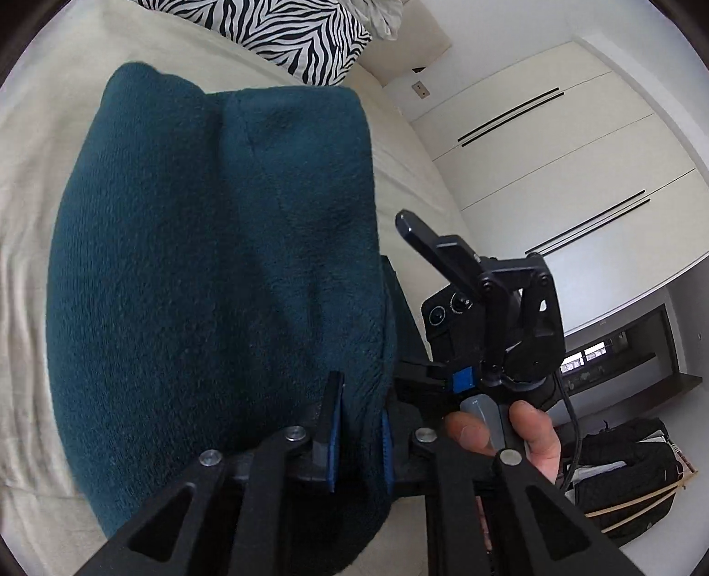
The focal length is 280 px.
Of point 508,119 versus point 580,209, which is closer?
point 580,209

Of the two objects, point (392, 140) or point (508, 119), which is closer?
point (392, 140)

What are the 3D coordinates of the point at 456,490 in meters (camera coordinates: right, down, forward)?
(0.023, 0.045, 0.049)

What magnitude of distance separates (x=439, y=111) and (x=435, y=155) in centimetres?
42.4

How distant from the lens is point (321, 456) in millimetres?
69

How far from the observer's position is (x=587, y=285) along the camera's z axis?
116.2 cm

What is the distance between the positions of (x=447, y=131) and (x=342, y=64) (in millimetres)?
1589

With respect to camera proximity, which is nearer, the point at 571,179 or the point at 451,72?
the point at 571,179

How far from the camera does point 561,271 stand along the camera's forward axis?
4.152ft

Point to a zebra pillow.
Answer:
[285,30]

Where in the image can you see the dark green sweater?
[197, 265]

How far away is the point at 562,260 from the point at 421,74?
5.058 feet

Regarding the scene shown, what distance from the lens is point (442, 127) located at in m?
1.775

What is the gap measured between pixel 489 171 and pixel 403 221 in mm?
1809

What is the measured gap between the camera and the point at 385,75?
1404 millimetres

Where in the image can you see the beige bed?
(32,182)

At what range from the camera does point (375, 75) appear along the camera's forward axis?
1377mm

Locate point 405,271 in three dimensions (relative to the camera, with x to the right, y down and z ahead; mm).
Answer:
(67, -22, 368)

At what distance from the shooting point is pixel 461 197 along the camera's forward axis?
1.663m

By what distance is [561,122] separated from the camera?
1.236m
